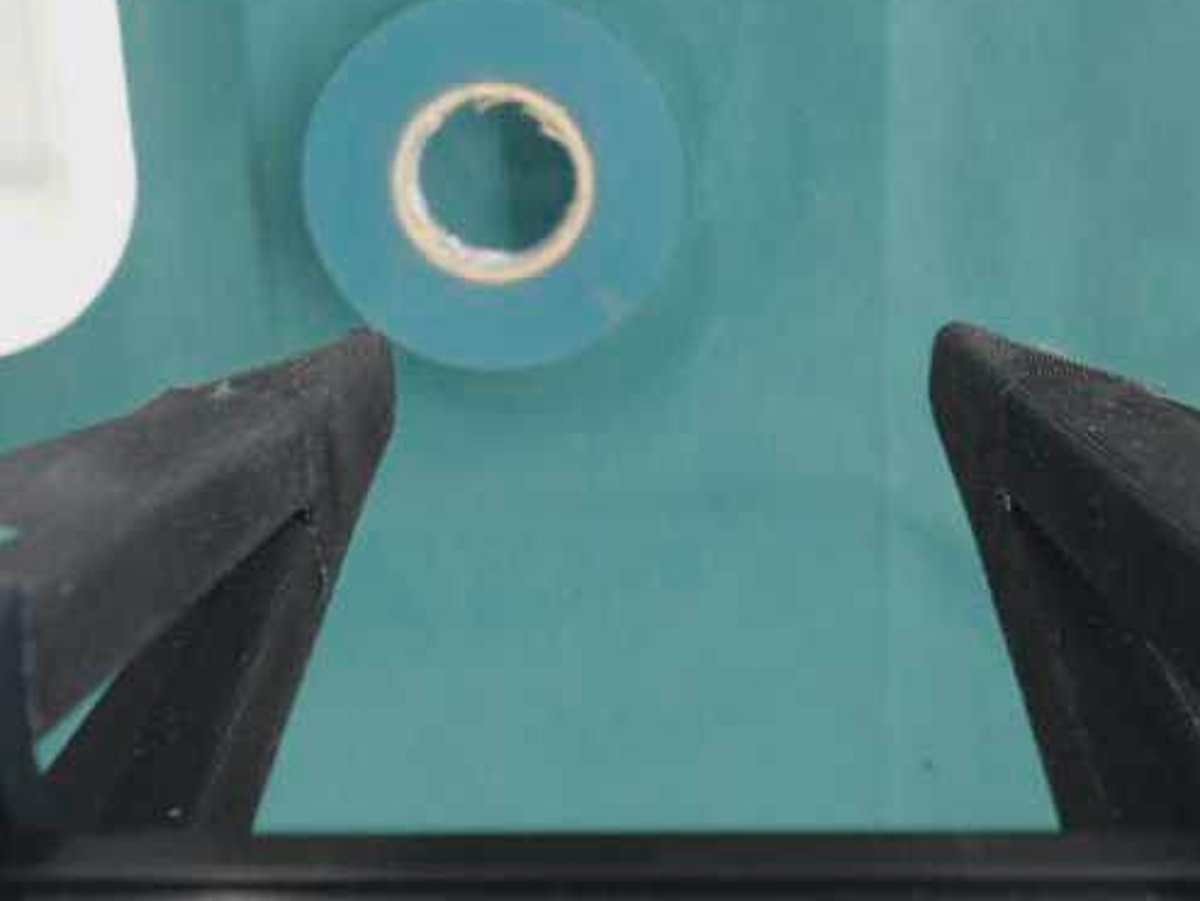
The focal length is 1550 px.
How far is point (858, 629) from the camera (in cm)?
32.7
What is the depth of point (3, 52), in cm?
30.1
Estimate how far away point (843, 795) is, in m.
0.332
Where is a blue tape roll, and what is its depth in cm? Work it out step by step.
Position in the image: (483, 37)
Edge pixels: (305, 181), (680, 181)
Apparent size = 680 − 305 = 375 px
Actual size ≈ 7.1 cm
Distance = focal length × actual size ÷ apparent size = 1550 × 7.1 ÷ 375 = 29.3 cm
